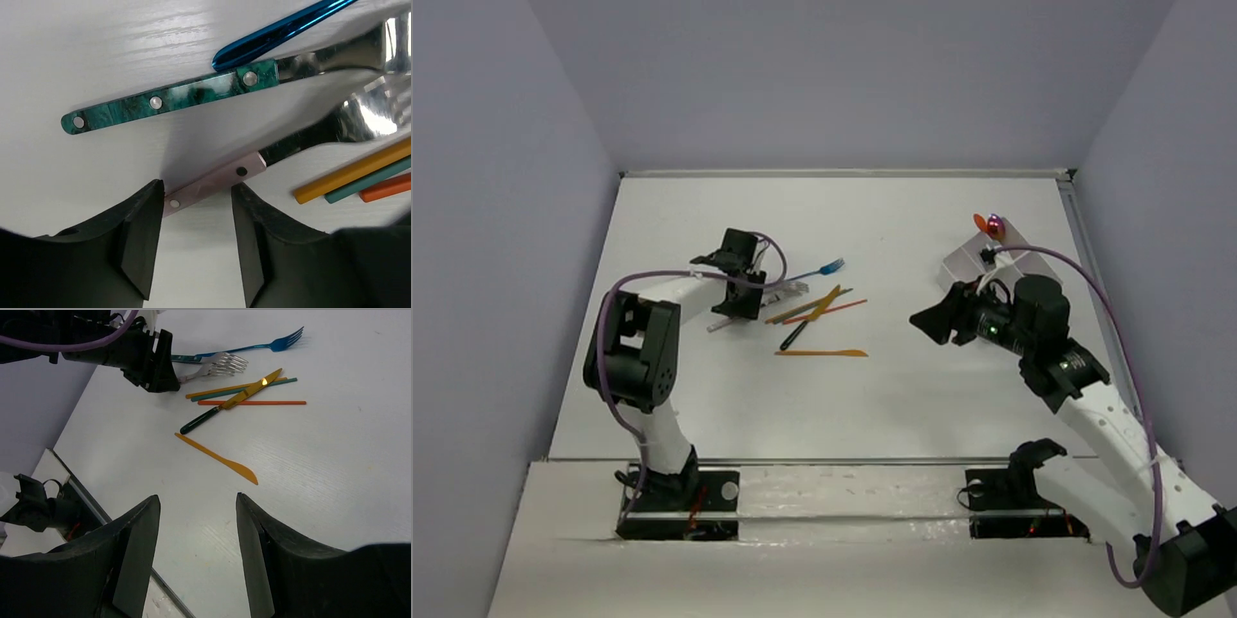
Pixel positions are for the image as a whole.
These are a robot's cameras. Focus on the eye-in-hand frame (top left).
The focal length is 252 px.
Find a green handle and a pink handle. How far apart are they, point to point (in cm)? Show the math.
Green handle: at (173, 100), depth ≈ 12.0 cm
Pink handle: at (215, 186), depth ≈ 14.2 cm
Gap in the image plane ≈ 4.8 cm
Depth gap = 14.2 − 12.0 = 2.2 cm
Straight-line distance = √(gap in the image plane² + depth gap²) = √(4.8² + 2.2²) = 5.3 cm
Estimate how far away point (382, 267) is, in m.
0.030
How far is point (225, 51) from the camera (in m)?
0.112
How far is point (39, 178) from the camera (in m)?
0.160
